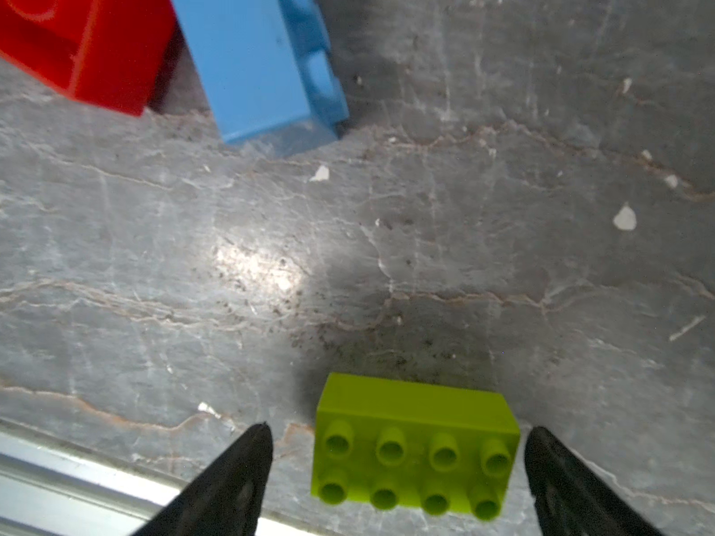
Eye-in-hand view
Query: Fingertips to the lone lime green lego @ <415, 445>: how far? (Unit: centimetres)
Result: 0.6 cm.
